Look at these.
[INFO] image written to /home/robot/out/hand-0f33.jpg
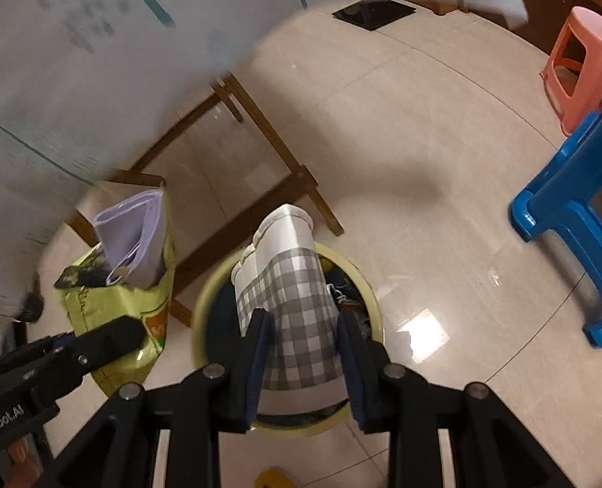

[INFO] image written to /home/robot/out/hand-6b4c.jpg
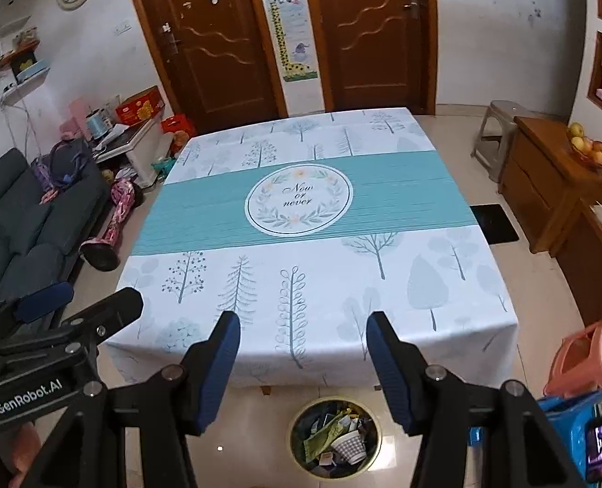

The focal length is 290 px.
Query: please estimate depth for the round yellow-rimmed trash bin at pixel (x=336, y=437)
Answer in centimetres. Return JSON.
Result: {"result_cm": 62}
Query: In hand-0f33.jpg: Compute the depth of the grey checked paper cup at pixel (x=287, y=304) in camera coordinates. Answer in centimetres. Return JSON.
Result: {"result_cm": 11}
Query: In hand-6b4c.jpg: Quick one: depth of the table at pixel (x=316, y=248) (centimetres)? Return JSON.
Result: {"result_cm": 43}
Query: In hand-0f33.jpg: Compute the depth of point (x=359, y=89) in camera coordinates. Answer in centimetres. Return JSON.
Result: {"result_cm": 70}
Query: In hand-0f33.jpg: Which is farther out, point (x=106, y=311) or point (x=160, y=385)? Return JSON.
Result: {"result": "point (x=160, y=385)"}
